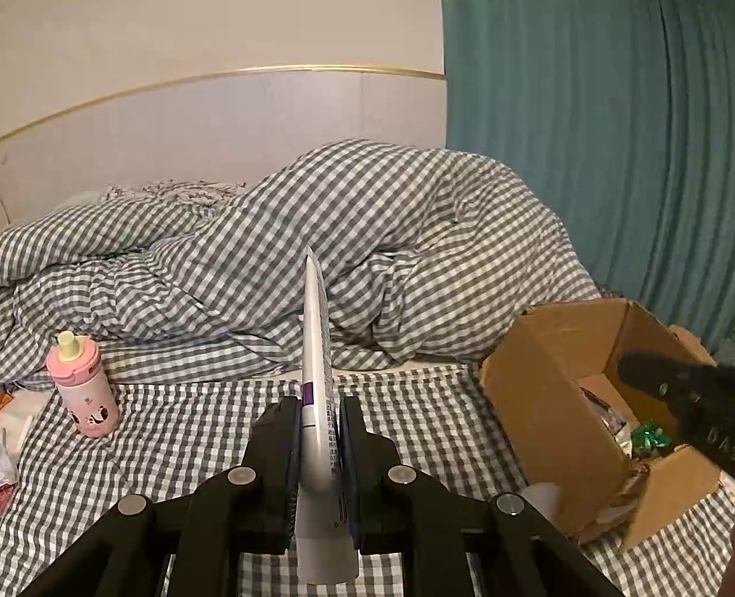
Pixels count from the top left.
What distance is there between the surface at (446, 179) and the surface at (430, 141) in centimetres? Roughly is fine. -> ~85cm.
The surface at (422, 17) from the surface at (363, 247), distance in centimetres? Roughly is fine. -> ~118cm.
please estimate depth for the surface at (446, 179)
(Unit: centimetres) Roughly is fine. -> ~55cm.
